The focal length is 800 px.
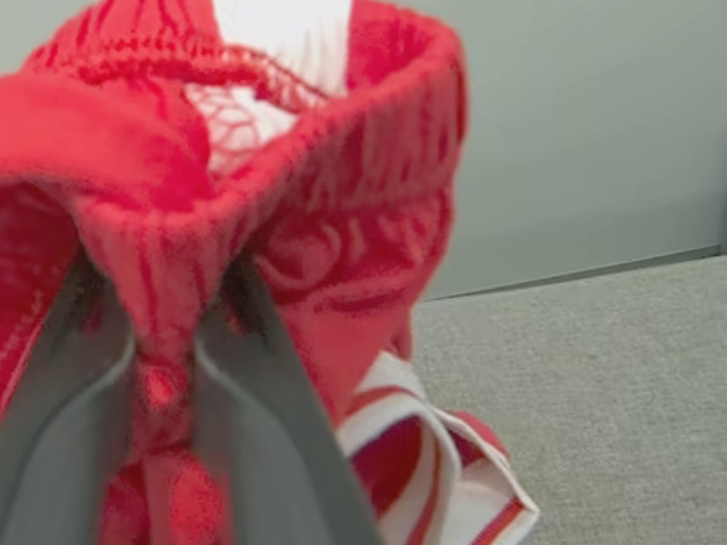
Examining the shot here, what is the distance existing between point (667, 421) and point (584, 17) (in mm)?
309

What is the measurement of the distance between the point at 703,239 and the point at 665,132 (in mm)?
125

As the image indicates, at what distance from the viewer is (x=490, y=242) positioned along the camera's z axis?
27.98 inches

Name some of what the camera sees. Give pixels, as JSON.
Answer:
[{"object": "garment", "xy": [218, 172]}]

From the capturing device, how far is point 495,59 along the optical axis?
0.583 meters

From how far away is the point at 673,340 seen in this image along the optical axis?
0.393 meters

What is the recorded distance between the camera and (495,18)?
1.837 feet

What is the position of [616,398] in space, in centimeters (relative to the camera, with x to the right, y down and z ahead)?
(10.0, 5.1, 37.2)

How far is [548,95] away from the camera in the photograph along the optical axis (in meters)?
0.610

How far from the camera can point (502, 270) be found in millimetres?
735

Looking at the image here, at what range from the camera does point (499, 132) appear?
62.8 centimetres

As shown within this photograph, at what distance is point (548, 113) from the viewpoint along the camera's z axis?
62.3 cm

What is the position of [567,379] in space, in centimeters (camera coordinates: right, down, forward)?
(8.4, 4.4, 38.2)
